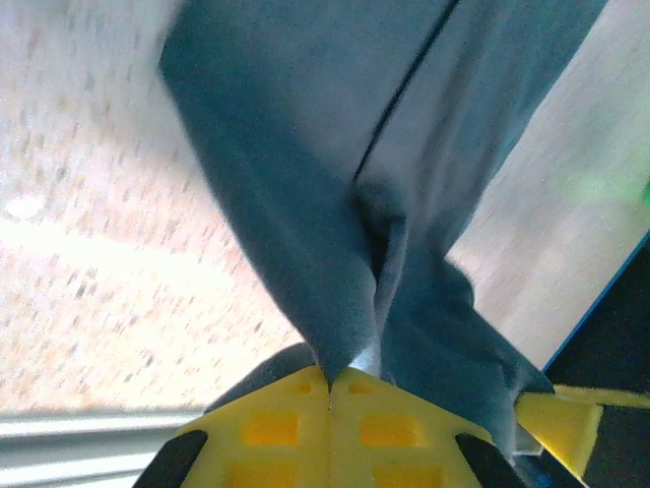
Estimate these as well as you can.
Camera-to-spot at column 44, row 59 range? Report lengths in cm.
12.7 centimetres
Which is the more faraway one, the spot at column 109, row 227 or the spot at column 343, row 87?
The spot at column 343, row 87
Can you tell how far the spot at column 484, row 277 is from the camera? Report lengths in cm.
37.2 centimetres
